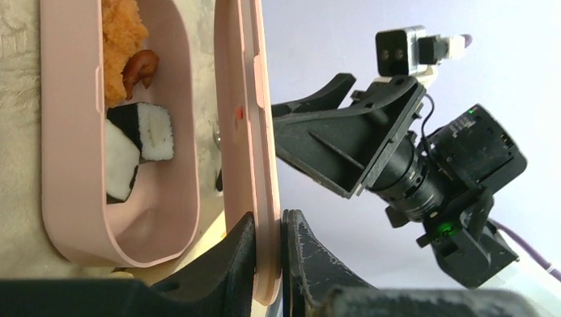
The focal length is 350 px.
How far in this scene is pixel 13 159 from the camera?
17.6 cm

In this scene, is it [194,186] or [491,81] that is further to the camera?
[491,81]

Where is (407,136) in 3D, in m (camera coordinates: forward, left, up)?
(0.295, -0.110, 0.019)

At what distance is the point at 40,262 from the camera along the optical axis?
0.183 m

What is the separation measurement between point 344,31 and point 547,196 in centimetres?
47.4

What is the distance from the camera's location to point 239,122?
0.149 metres

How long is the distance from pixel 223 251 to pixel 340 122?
0.169m

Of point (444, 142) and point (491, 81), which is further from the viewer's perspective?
point (491, 81)

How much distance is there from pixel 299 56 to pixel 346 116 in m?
0.409

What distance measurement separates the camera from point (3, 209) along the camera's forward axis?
16.9cm

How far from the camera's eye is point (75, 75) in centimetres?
18.2

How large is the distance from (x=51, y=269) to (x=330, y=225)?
0.587 metres

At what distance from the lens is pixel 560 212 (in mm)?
613

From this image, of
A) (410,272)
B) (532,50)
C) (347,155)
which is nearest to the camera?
(347,155)

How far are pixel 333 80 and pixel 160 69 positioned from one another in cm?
15.2

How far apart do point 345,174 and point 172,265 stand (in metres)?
0.133

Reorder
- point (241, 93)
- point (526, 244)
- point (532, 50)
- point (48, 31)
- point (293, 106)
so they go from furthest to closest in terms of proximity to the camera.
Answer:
point (532, 50), point (526, 244), point (293, 106), point (48, 31), point (241, 93)

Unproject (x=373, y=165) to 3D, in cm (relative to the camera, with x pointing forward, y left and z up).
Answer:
(25.3, -6.9, -0.5)

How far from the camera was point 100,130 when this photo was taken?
17.4cm

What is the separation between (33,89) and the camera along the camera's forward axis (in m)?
0.191

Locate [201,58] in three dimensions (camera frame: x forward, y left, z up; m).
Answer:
(0.405, 0.090, 0.116)

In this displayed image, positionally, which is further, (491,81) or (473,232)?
(491,81)

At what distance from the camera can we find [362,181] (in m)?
0.260
